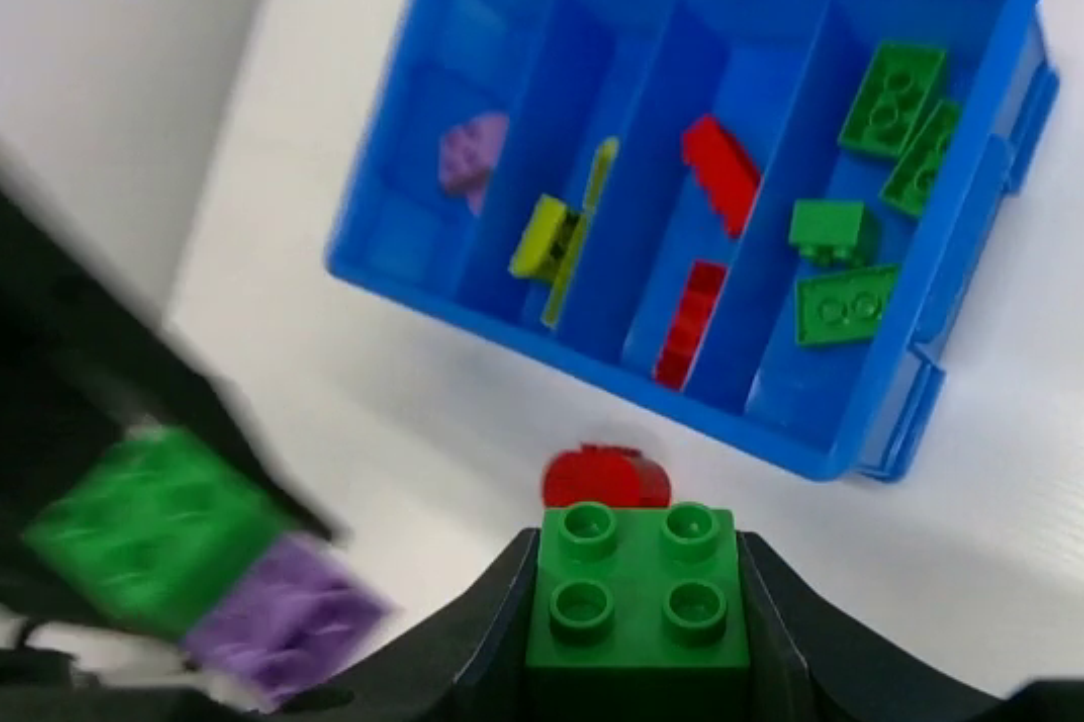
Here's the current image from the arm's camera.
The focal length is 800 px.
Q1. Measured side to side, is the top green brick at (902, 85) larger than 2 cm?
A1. yes

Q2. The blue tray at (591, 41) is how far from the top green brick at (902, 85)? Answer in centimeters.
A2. 18.7

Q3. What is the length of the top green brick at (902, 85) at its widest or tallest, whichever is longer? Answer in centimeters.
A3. 5.1

